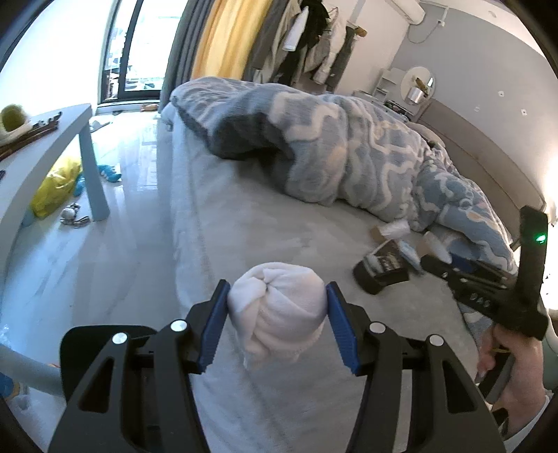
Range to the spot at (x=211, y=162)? 345 millimetres.
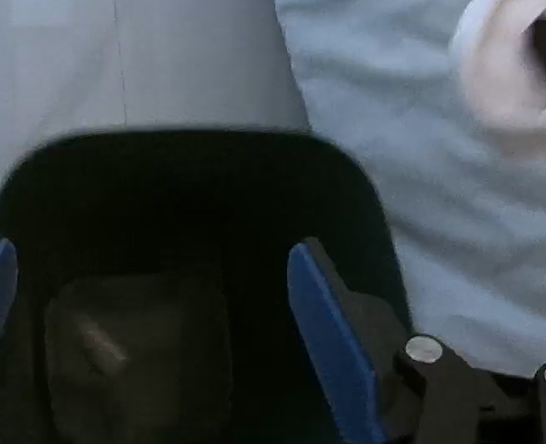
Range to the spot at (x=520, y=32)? 125 millimetres.
